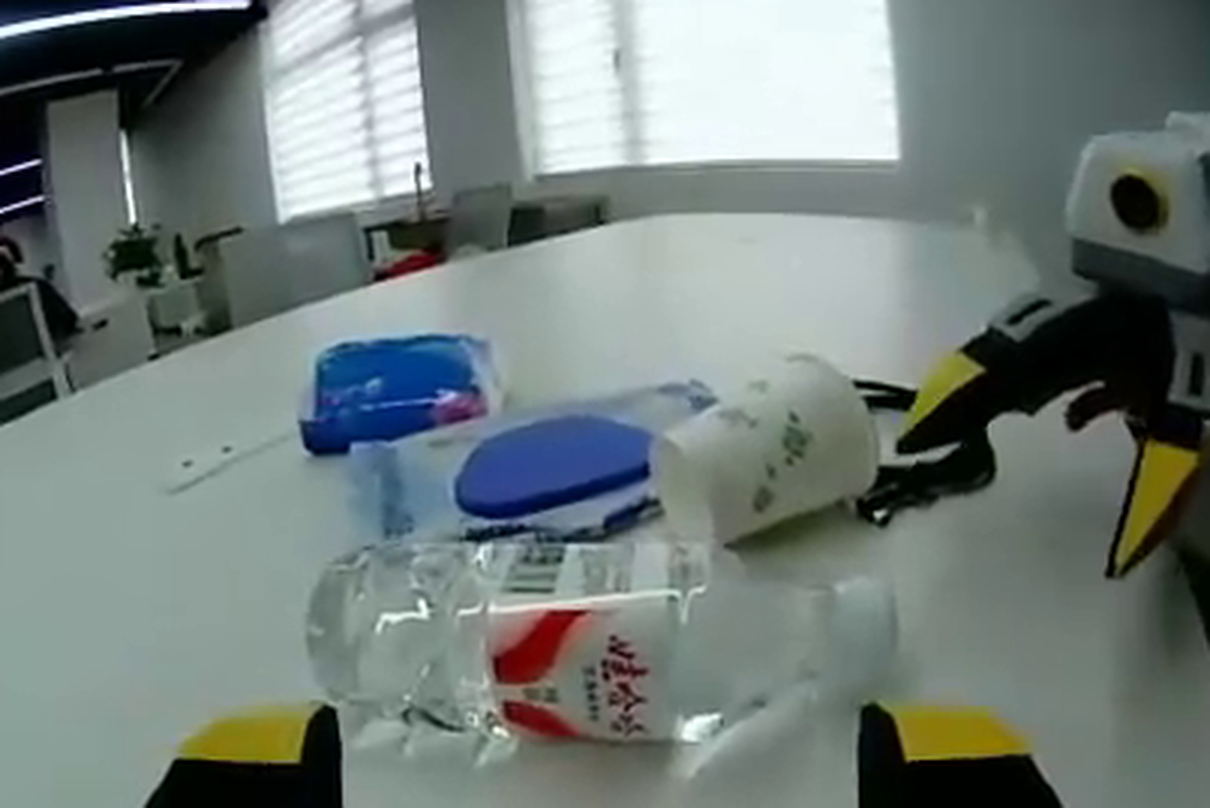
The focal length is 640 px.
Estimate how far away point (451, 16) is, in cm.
273.3
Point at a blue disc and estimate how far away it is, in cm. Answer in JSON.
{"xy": [550, 464], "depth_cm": 33.1}
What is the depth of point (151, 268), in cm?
253.8
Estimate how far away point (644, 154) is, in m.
2.583
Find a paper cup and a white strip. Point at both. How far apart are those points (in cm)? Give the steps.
Paper cup: pixel (791, 449), depth ≈ 25.2 cm
White strip: pixel (196, 7), depth ≈ 293.5 cm
Gap across the image ≈ 404.7 cm
Depth gap = 293.5 - 25.2 = 268.3 cm
Total distance = √(gap across the image² + depth gap²) = √(404.7² + 268.3²) = 485.6 cm
